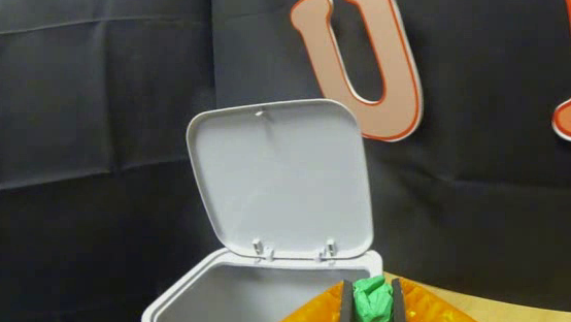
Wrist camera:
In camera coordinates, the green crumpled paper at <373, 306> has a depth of 5 inches.
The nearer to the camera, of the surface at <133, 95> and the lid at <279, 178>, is the lid at <279, 178>.
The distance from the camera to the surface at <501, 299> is 17 inches.
